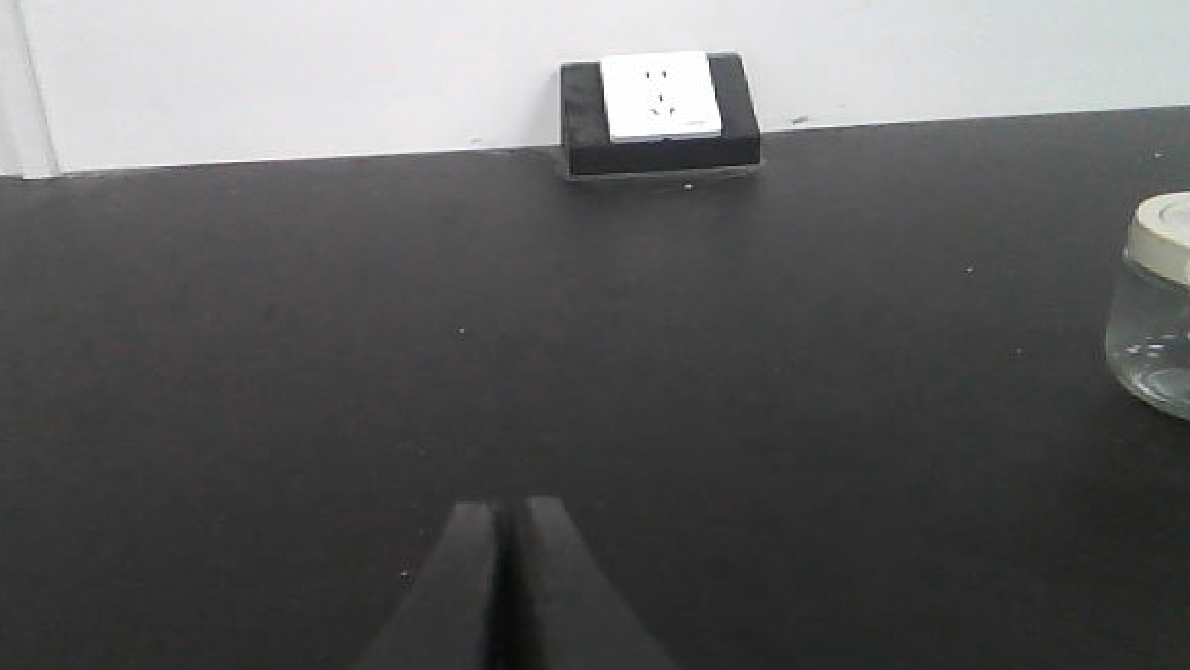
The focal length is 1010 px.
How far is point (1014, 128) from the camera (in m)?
0.831
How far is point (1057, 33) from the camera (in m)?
0.836
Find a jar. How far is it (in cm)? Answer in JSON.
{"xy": [1145, 344], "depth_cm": 42.9}
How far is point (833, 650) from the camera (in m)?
0.320
